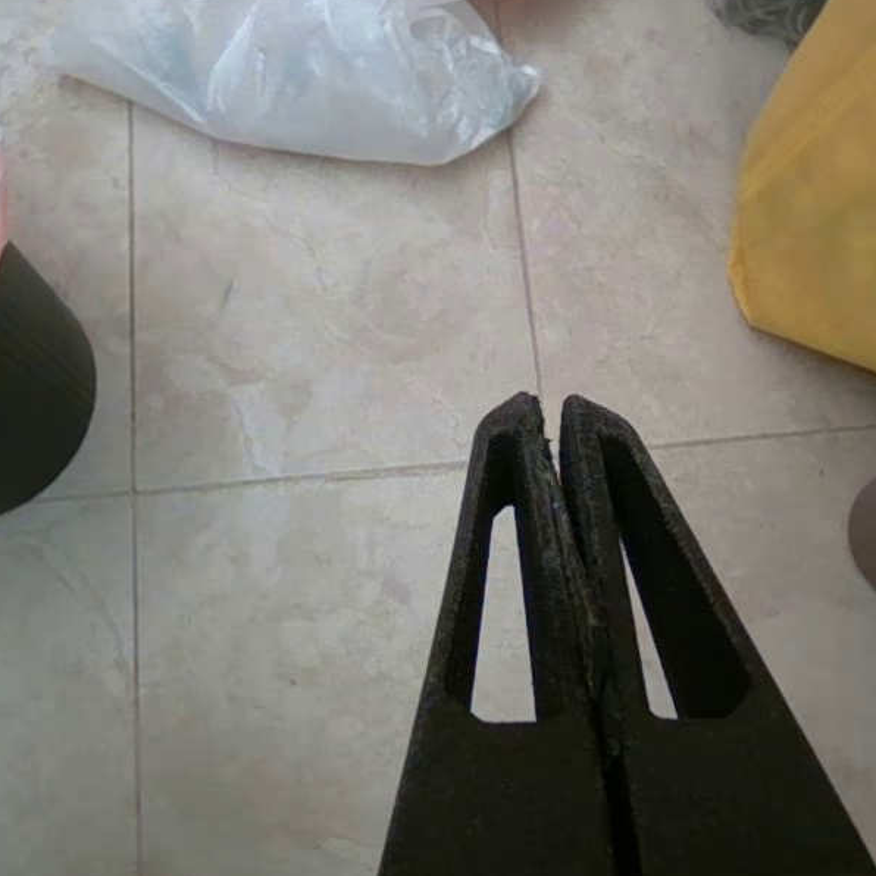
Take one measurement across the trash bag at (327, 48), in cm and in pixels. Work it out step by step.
True size ≈ 34.0 cm
Edge pixels: (50, 48), (500, 48)
Size in pixels = 500 - 50 = 450 px
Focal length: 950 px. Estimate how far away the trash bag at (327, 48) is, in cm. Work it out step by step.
Distance = focal length × true size / size in pixels = 950 × 34.0 / 450 = 71.8 cm
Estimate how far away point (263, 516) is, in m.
0.686
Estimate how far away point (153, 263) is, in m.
0.725
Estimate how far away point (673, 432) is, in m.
0.699
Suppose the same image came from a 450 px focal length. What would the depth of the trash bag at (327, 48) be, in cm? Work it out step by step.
Distance = focal length × true size / size in pixels = 450 × 34.0 / 450 = 34.0 cm
